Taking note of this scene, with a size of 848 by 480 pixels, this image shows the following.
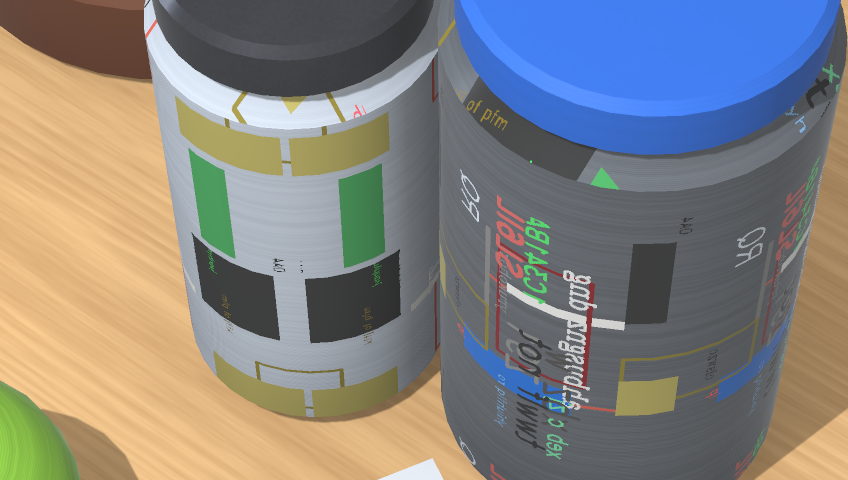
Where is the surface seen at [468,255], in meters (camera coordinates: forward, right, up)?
(0.486, 0.009, -0.003)

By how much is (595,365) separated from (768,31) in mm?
87

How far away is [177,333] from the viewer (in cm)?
57.9

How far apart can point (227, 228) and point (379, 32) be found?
66 mm

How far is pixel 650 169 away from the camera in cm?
43.7

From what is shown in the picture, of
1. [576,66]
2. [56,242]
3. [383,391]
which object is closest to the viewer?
[576,66]

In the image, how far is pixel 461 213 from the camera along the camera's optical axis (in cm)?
47.8

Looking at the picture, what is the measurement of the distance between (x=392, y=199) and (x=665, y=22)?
8.8 cm

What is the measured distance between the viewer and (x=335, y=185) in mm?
487

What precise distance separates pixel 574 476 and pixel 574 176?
106 millimetres

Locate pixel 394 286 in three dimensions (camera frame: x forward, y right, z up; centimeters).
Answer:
(52.6, -0.6, -1.0)

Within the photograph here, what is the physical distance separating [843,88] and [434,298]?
13.7 cm

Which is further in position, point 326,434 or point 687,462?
point 326,434

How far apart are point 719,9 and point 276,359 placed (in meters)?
0.151

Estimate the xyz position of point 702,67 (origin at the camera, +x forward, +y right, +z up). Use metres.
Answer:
(0.428, 0.049, 0.030)

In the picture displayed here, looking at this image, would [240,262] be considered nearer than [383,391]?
Yes

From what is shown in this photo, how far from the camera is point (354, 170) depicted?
0.485 m

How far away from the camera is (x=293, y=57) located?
457mm

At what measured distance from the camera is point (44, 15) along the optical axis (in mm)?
610

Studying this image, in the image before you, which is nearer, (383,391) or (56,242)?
(383,391)

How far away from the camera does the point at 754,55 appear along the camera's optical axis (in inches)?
16.92

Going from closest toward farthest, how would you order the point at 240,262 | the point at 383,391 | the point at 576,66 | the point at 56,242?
the point at 576,66 → the point at 240,262 → the point at 383,391 → the point at 56,242

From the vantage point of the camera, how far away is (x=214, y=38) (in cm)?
45.9
